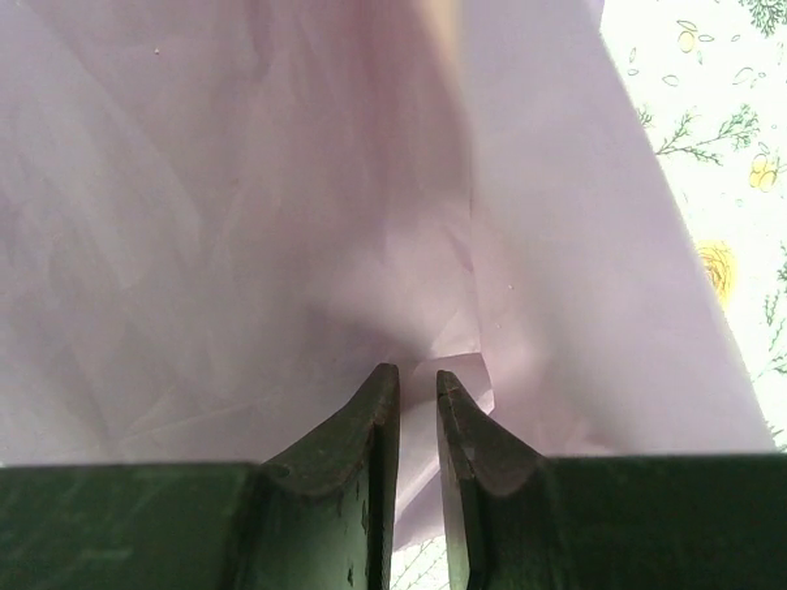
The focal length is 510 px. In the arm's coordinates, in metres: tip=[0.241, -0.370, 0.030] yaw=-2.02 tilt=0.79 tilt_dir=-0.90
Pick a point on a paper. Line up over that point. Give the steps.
Paper: pixel (261, 196)
Spot straight below the gripper: (406, 371)
Error right in the picture ≈ -0.040 m
Error up in the picture ≈ 0.052 m
Picture right, in the arm's axes = (cos(yaw), sin(yaw)) = (cos(-2.02), sin(-2.02)) = (-0.434, -0.901)
Picture up, in the arm's axes = (-sin(yaw), cos(yaw)) = (0.901, -0.434)
Move = error right * picture right + error up * picture up = -0.040 * (-0.434, -0.901) + 0.052 * (0.901, -0.434) = (0.064, 0.013) m
Goal = tip + move = (0.241, -0.370) + (0.064, 0.013) = (0.305, -0.357) m
Distance to move = sqrt(0.064^2 + 0.013^2) = 0.065 m
Lined up to begin with (within 0.02 m)? 0.065 >= 0.02, so no
